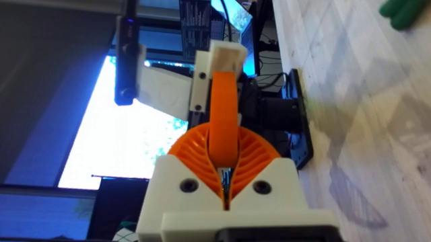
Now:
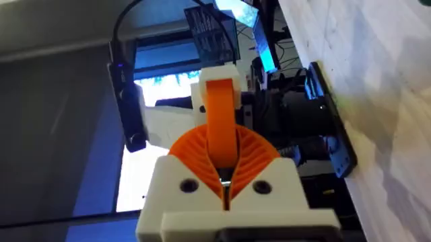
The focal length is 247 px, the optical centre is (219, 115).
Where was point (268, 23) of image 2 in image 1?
[256, 33]
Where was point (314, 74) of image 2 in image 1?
[292, 79]
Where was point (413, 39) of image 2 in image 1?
[379, 56]
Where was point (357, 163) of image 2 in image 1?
[313, 155]
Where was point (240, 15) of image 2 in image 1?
[233, 18]
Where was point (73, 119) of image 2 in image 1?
[31, 78]
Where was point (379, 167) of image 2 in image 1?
[330, 159]
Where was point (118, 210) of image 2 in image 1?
[60, 185]
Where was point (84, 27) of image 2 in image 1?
out of view
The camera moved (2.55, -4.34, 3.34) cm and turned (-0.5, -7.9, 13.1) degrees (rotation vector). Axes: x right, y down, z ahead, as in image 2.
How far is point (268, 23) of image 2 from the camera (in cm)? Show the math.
Match in image 1: (256, 33)
Lens distortion: small
With the camera's turn undone = (256, 33) rotated by (0.5, 7.9, -13.1) degrees = (271, 18)
Parallax in y = 18 - 23 = -5 px, too small to triangulate
Depth by eye ≈ 101.9 cm
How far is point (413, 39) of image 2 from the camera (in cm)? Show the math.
Match in image 1: (379, 56)
Lens distortion: small
With the camera's turn undone = (379, 56) rotated by (0.5, 7.9, -13.1) degrees = (412, 5)
Parallax in y = 5 - 39 = -34 px
Pixels from centre = 5 - 115 = -110 px
Depth = (focal length * move down - pixels from centre * move ahead) / parallax = (247 * (-4.34) - (-110) * 3.34) / (-34) = (-1071.98 - (-367.4)) / (-34) = -704.58 / (-34) = 20.7 cm
